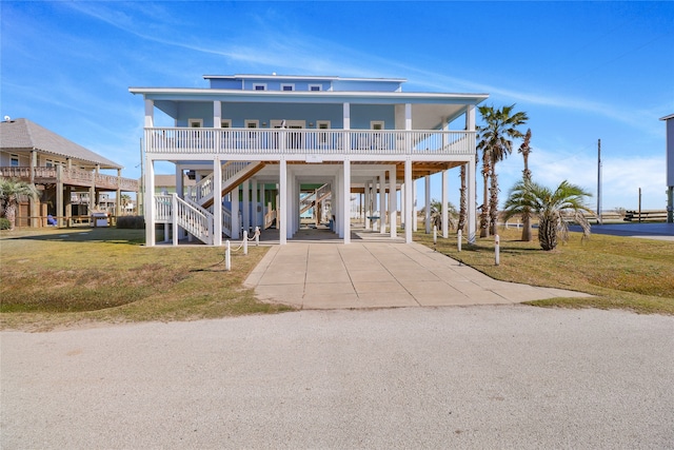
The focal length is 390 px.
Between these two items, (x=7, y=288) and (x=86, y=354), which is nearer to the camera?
(x=86, y=354)

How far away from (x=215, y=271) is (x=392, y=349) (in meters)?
7.22

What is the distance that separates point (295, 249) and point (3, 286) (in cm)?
884

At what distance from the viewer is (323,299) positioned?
307 inches

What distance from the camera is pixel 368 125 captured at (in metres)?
20.9

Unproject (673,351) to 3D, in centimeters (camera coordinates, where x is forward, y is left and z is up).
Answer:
(479, -413, -155)

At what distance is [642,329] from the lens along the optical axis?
567 cm

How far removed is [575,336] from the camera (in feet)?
17.6

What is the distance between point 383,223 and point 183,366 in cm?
1999

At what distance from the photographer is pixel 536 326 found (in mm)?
5883

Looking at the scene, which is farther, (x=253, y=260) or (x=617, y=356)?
(x=253, y=260)

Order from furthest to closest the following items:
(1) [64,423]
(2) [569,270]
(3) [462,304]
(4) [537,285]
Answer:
(2) [569,270] → (4) [537,285] → (3) [462,304] → (1) [64,423]

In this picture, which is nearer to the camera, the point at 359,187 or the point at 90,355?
the point at 90,355

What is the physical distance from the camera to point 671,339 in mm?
5215

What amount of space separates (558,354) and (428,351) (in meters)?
1.54

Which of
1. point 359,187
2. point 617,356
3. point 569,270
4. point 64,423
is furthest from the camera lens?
point 359,187

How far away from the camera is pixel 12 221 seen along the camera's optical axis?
25797mm

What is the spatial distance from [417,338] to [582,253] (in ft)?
41.0

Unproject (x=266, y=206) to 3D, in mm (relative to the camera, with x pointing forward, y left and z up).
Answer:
(31375, 5631, 1524)

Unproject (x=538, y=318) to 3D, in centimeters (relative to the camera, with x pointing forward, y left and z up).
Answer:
(630, -325, -151)

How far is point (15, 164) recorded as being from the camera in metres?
32.1

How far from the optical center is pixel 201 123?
67.5 feet

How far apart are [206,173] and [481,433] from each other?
2289cm
